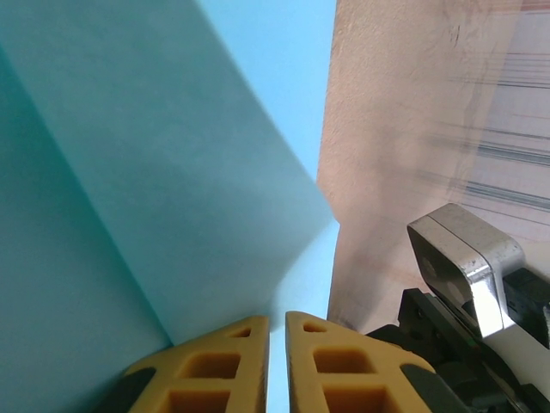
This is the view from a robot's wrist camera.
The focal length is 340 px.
The depth of the spot at (x=461, y=329) is 6.5 inches.
The camera is separated from the spot at (x=243, y=159) by 2.9 inches.
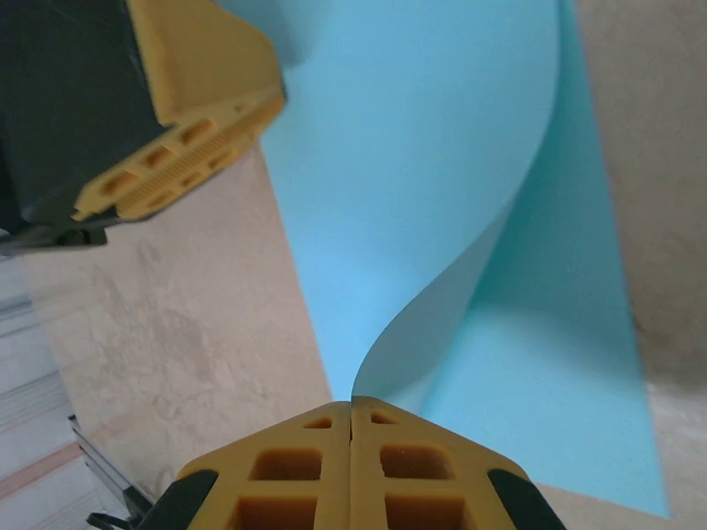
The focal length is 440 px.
The depth of the spot at (x=541, y=33) is 3.3 inches.
The camera is separated from the spot at (x=587, y=189) by 3.4 inches.
